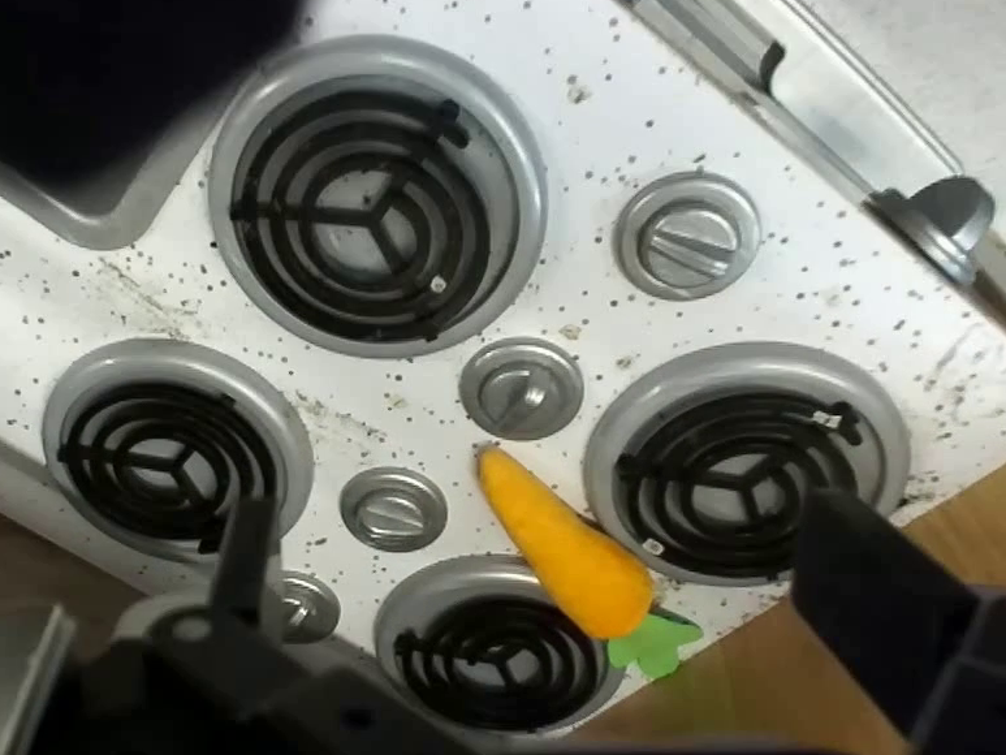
Edge to edge, how wide is the carrot @ column 565, row 548 in centimeters? Leave out the unit.
=> 3.8
What depth does the camera see the carrot @ column 565, row 548 at in centimeters? Leave out the unit.
=> 44.3
